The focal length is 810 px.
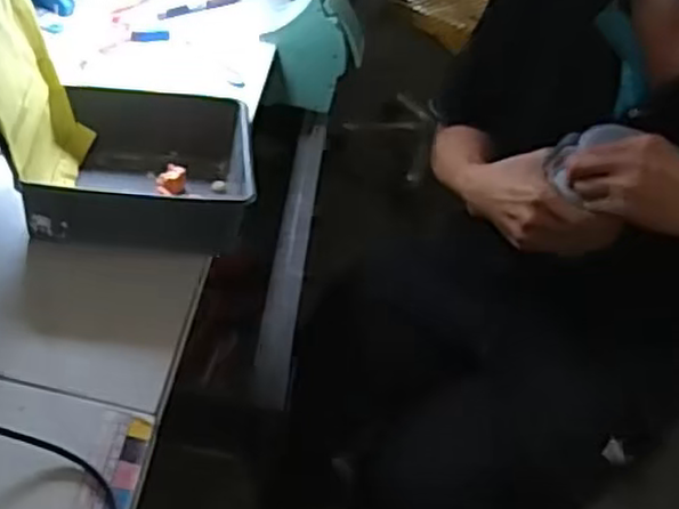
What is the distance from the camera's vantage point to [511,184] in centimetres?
84.8

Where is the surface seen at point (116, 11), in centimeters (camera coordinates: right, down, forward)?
(-26.8, -28.9, 93.2)

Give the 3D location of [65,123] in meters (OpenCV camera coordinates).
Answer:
(-0.239, -0.114, 0.670)

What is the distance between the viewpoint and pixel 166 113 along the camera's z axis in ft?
2.372

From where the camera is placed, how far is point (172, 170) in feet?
2.201

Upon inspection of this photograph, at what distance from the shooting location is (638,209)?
0.739 meters

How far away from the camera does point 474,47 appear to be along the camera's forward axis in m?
1.038

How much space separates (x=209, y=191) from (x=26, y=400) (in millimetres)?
273

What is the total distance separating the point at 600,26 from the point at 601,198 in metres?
0.181

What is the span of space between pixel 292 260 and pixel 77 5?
0.413 metres

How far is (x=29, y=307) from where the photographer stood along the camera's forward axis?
1.782 ft

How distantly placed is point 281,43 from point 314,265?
0.953 feet

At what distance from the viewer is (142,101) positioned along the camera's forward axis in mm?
717

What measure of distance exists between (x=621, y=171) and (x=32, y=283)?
19.30 inches

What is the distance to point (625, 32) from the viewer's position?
83.4cm

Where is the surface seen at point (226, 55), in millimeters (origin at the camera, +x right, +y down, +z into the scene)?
(-131, -222, 899)

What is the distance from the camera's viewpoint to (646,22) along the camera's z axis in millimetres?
835
